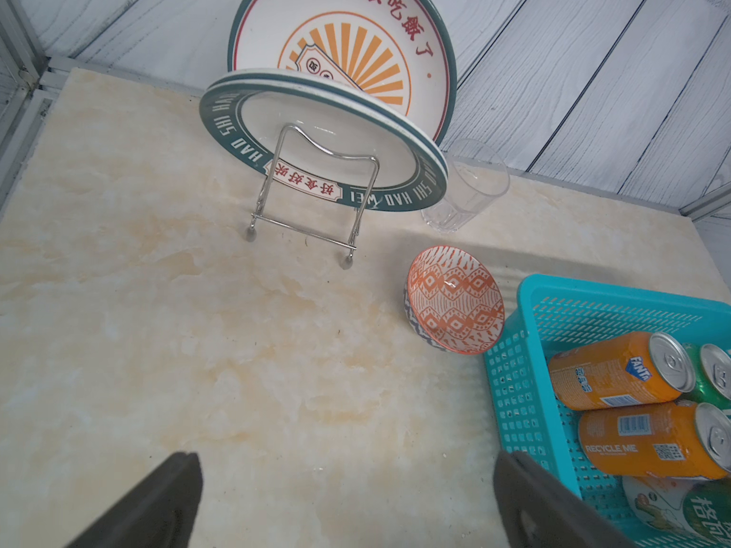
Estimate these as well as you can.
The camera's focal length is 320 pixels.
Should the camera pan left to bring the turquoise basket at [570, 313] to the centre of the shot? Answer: no
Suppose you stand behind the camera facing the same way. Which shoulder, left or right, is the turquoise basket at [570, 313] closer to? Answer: right
